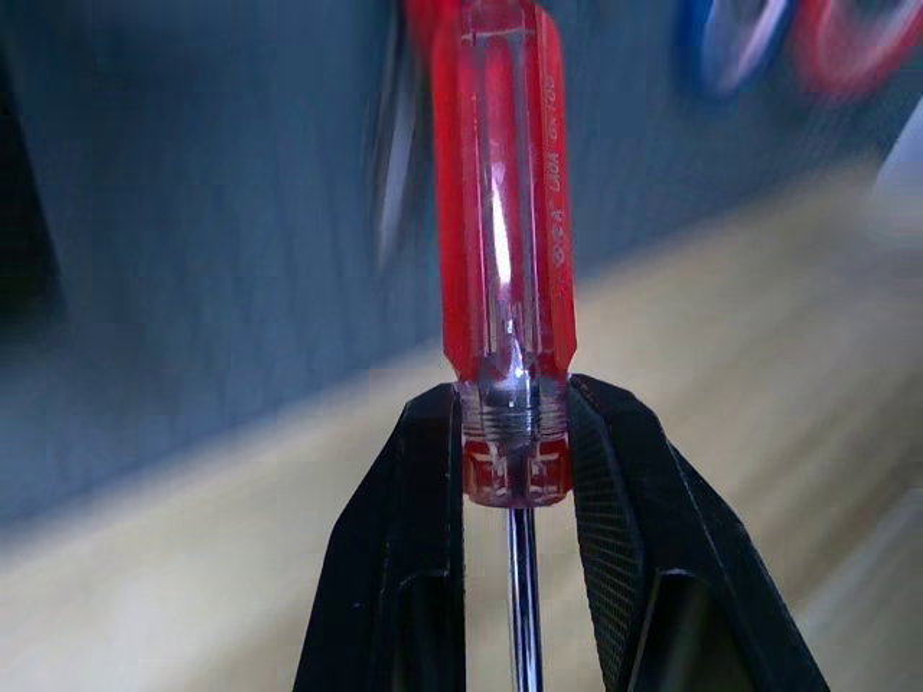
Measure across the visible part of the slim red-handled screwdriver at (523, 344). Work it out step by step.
Real size ≈ 2.4 cm
Endpoints: (445, 348), (575, 342)
Size in pixels = √((575 - 445)² + (348 - 342)²) = 130 px
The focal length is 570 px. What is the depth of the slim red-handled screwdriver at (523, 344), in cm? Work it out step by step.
Distance from the camera = focal length × real size / size in pixels = 570 × 2.4 / 130 = 10.5 cm
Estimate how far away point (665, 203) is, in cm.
44.0
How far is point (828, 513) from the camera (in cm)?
30.6
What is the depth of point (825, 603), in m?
0.270
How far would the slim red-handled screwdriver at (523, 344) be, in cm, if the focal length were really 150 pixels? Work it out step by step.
Distance from the camera = focal length × real size / size in pixels = 150 × 2.4 / 130 = 2.8 cm
